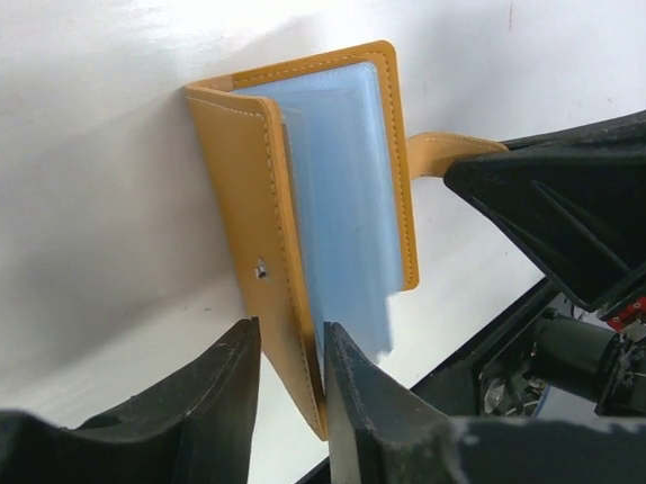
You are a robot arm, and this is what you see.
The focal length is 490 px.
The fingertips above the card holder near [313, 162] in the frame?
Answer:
no
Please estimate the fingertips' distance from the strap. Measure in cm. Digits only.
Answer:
11.1
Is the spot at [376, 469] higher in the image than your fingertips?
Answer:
no
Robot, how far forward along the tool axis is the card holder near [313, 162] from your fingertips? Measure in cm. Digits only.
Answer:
4.0
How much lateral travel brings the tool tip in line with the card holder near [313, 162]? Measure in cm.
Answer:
0.6 to the right
